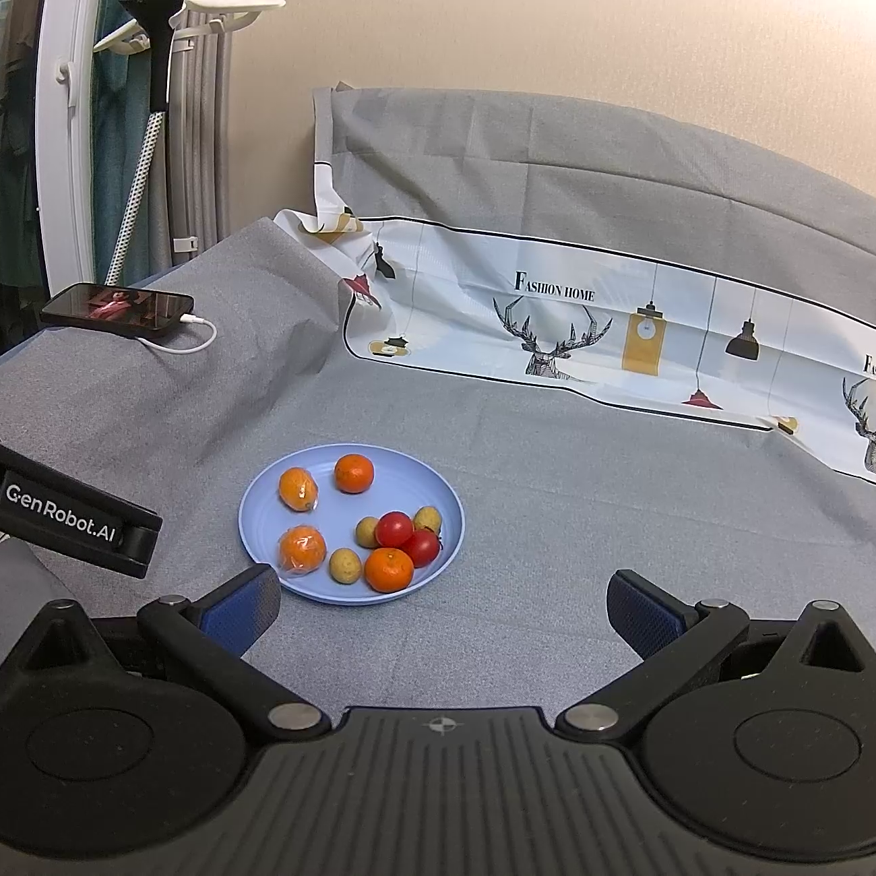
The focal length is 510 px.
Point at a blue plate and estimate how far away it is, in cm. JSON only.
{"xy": [259, 518], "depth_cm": 42.5}
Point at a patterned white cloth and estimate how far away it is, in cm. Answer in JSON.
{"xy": [651, 331], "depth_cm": 72.4}
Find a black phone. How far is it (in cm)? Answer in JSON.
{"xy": [119, 310], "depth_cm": 38.7}
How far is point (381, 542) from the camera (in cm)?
39.7
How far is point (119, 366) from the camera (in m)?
0.35
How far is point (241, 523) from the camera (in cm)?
39.4
